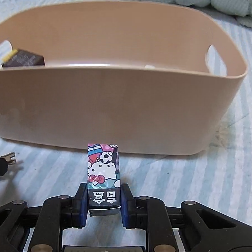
Query: please estimate depth for the beige plastic storage bin near 100,101
(in cm) No need to be exact.
Result: About 16 cm
Query: How far off is the spot at pixel 57,117 from whoever took this picture in cm? No need to be exact.
Result: About 18 cm
Query: Please estimate how far the beige plastic storage bin near 100,101 lies from the spot at pixel 188,69. (in cm) No need to be exact.
Result: About 21 cm
